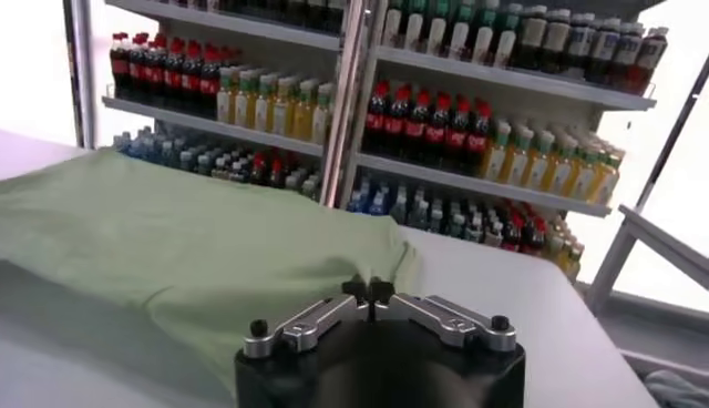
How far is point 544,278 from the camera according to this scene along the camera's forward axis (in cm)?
52.2

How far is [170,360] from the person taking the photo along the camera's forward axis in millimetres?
280

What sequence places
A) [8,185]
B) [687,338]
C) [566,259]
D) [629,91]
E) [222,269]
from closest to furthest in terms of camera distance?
[222,269] < [8,185] < [629,91] < [566,259] < [687,338]

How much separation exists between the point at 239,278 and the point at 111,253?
13.4 cm

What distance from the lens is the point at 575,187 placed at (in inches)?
48.07

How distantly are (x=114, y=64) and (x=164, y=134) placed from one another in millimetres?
302

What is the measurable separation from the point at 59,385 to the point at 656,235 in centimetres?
115.7

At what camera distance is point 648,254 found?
71.82 inches

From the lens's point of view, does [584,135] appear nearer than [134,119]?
Yes

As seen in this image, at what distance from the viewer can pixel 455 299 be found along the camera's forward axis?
0.431 m

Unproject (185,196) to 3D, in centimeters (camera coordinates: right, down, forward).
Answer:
(-25.6, -1.7, 54.1)

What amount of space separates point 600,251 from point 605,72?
885 mm

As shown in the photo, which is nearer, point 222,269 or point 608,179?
point 222,269

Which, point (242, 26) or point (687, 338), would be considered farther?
point (687, 338)

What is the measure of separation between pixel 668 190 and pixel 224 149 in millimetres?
2029

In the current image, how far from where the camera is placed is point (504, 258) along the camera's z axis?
1.821 feet

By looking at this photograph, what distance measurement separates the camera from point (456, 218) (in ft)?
4.302

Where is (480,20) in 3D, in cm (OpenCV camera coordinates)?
(38.4, -59.3, 115.2)

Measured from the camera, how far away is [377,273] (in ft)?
1.465

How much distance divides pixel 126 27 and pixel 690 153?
279.8 centimetres

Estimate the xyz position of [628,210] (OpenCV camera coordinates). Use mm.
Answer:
(765, 4, 1031)

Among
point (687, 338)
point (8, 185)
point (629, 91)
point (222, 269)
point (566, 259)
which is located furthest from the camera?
point (687, 338)

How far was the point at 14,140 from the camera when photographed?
0.625 meters
